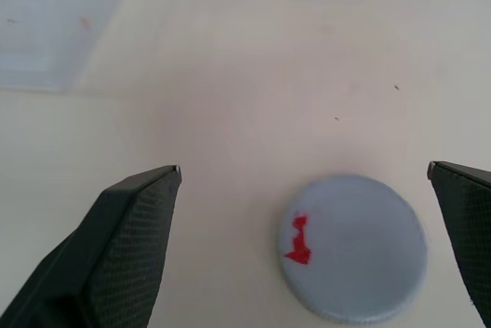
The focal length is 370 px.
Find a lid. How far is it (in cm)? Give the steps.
Pixel: (353, 247)
Edge pixels: (277, 249), (427, 249)
Apparent span = 427 - 277 = 150 px
True span ≈ 5.0 cm
Distance from the camera = focal length * true span / apparent span = 370 * 5.0 / 150 = 12.3 cm
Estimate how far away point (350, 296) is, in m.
0.115
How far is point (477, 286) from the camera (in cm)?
7.9
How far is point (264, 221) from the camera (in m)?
0.134
